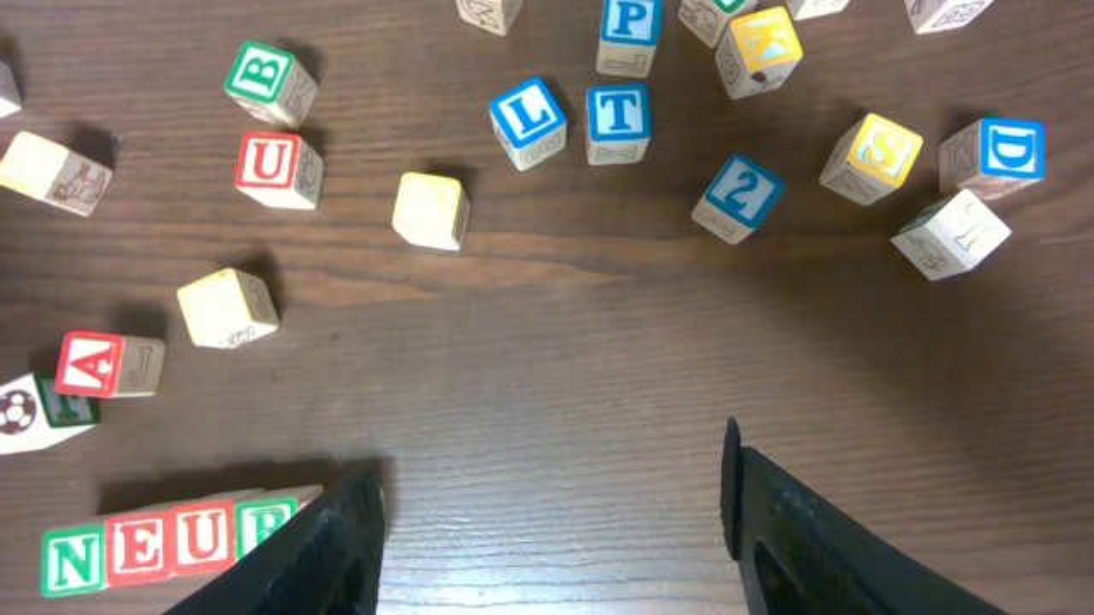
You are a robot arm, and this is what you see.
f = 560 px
Which side of the yellow-faced cube @ (x=229, y=313) is the midpoint between the blue-faced cube @ (x=525, y=113) and the yellow-faced cube @ (x=229, y=313), right or left?
right
If I poke the left side of the yellow-faced cube @ (x=229, y=313), as seen in the image, does it move closer to the blue-faced cube @ (x=525, y=113)?
yes
Taking the top-left corner as the origin, which would have the minimum y pixel coordinate, the blue-faced cube @ (x=525, y=113) or the yellow-faced cube @ (x=229, y=313)?
the blue-faced cube
